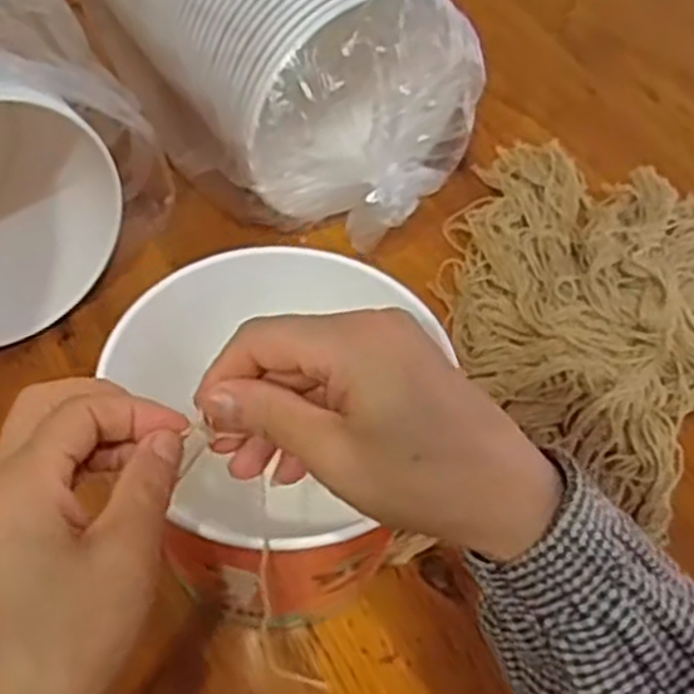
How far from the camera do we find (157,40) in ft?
2.056

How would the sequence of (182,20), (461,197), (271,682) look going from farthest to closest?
(461,197)
(182,20)
(271,682)

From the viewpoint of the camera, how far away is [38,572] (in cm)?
25.8

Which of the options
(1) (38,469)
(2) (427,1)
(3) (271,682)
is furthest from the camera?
(2) (427,1)

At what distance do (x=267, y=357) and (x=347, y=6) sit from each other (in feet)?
0.984

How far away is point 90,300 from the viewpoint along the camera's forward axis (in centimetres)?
59.2

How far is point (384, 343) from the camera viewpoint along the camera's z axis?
0.297 m

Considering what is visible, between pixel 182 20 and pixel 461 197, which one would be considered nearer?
pixel 182 20

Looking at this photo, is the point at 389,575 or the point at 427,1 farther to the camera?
the point at 427,1

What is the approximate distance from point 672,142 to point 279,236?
0.319 metres

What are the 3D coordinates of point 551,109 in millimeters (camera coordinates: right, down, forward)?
(156, -184, 733)

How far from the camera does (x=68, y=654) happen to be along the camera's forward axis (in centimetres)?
25.2

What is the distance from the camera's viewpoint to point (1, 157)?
60.6cm

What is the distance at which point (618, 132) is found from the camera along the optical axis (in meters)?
0.728

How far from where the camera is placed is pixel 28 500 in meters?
0.266

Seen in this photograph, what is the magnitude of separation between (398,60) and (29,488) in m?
0.351

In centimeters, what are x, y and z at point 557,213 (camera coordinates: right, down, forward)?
(14.2, -9.0, 64.1)

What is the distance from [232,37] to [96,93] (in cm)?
10.8

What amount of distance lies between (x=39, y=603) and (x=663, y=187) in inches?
20.90

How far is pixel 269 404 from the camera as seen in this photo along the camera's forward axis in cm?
30.9

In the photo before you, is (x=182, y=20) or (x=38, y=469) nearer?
(x=38, y=469)

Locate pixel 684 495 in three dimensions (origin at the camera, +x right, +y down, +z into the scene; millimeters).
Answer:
(193, 88, 533)

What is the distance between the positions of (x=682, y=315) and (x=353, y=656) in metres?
0.276
